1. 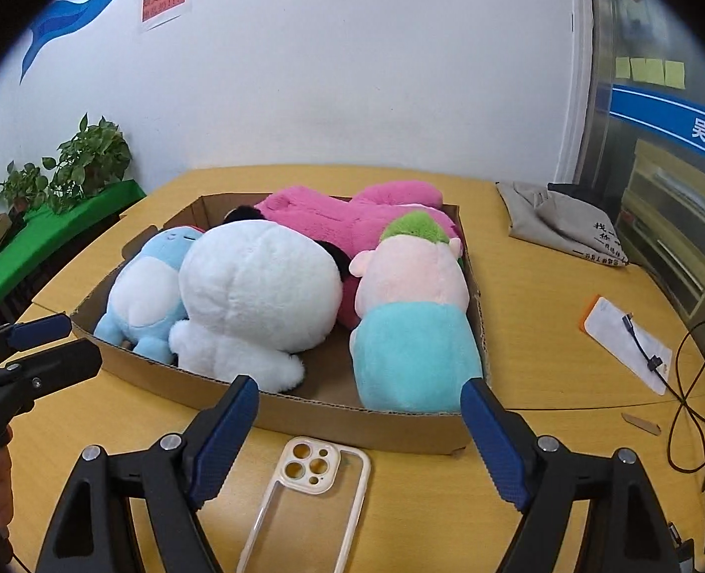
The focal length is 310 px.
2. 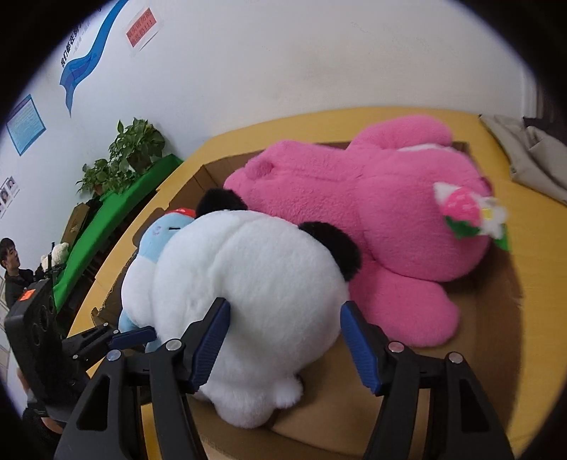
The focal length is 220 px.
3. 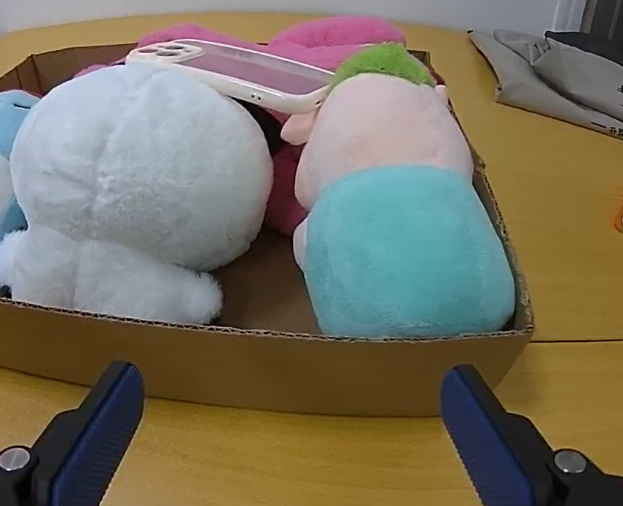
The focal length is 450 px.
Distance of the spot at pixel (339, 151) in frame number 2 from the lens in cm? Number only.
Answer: 19.7
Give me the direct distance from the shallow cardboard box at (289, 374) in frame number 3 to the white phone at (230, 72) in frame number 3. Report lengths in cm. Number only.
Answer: 18.6
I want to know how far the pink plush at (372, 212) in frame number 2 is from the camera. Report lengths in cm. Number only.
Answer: 15.8
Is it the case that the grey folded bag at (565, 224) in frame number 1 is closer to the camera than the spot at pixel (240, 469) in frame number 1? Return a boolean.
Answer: False
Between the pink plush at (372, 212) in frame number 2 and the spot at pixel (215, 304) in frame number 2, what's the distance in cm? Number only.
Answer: 12.9
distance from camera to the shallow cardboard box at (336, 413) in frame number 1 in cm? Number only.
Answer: 19.9
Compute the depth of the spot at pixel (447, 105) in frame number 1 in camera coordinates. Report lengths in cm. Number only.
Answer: 75.9
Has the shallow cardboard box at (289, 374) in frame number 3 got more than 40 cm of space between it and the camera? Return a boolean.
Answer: False
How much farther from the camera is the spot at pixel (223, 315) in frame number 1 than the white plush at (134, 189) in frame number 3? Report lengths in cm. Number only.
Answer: 3.2
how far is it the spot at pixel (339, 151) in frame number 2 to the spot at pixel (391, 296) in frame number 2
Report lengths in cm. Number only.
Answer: 14.5
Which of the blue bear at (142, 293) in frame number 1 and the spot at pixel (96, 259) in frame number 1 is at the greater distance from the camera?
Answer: spot at pixel (96, 259) in frame number 1
